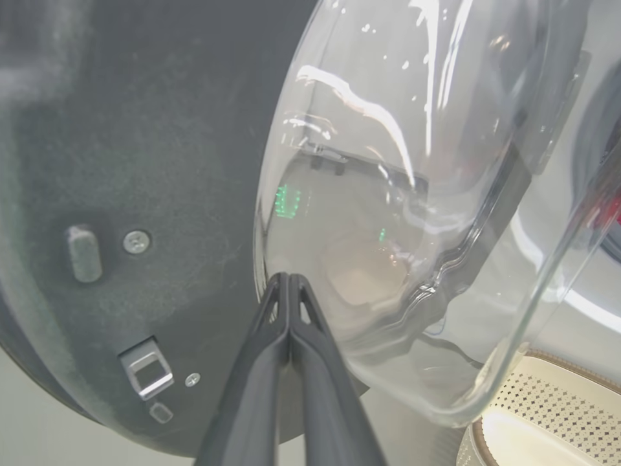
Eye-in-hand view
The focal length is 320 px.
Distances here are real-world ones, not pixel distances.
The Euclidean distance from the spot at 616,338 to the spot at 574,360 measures 6.1 centimetres.
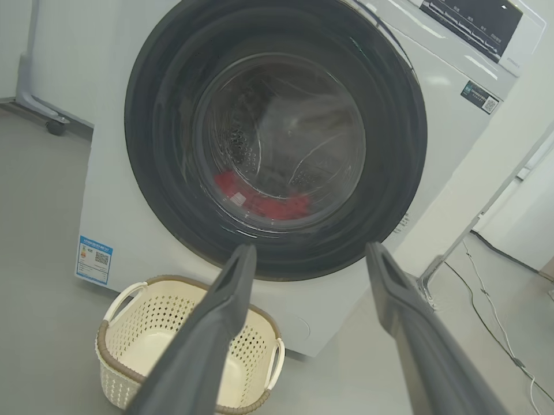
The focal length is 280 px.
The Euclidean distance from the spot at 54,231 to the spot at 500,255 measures 372.8 centimetres.
